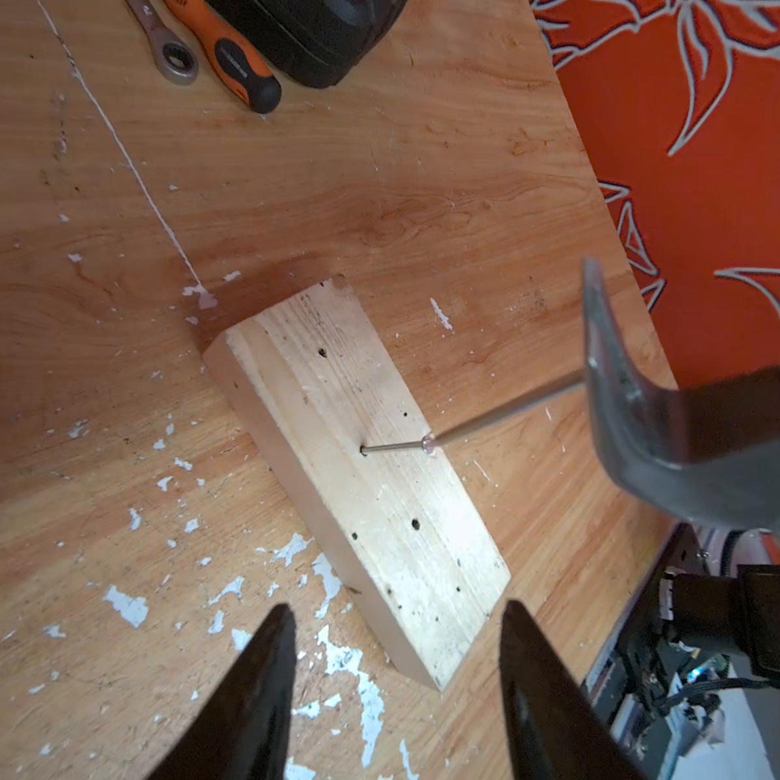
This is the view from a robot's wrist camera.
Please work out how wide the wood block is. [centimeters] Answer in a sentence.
Side to side, the width of the wood block is about 7.1cm.

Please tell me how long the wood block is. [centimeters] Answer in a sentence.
The physical length of the wood block comes to roughly 19.7cm.

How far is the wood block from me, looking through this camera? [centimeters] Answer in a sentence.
The photo places the wood block at a depth of 21.6cm.

